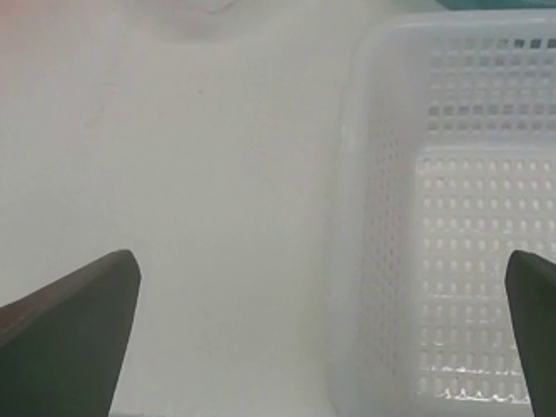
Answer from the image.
- Determine whether the spot at (236,47) or the spot at (518,411) is closer to the camera.
- The spot at (518,411)
- When you look at this photo, can you tell me which of the two, the spot at (52,9) or the spot at (525,49), is positioned farther away from the camera that took it?
- The spot at (52,9)
- How far from the camera would you say the spot at (545,160) is?
- 0.469 m
- Compute the norm of the vector from the spot at (236,47) to the spot at (393,256).
- 0.264 m
- Depth ordering question: the spot at (179,232) in front of the spot at (393,256) relative to the camera?
- No
